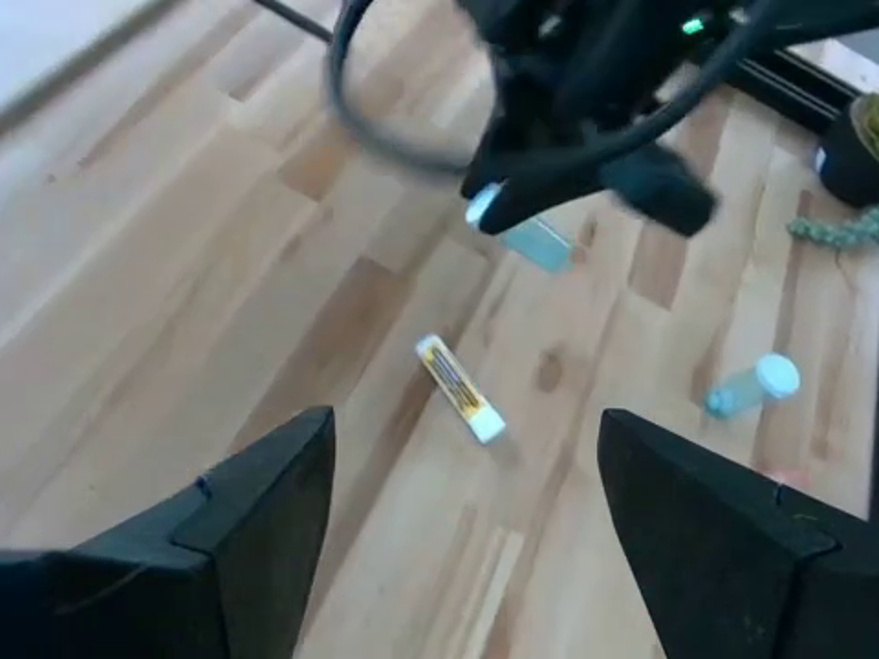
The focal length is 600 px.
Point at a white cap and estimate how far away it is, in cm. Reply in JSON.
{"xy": [777, 372], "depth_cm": 37.4}
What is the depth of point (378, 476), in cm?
34.7
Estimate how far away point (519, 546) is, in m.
0.350
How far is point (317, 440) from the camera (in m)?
0.090
